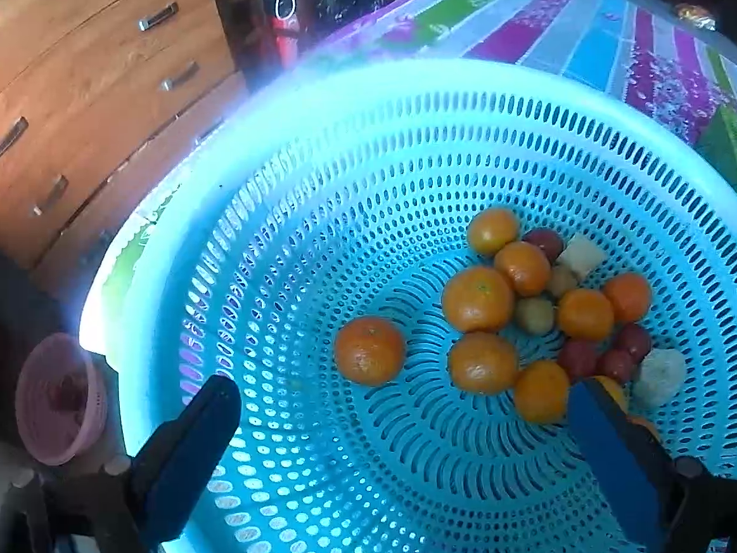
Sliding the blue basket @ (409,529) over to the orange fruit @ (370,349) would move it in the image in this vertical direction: up.
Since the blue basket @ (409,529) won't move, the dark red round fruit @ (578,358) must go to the left in the image to meet it.
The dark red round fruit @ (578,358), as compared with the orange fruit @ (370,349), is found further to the right in the image.
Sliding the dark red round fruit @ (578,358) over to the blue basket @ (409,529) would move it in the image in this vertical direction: down.
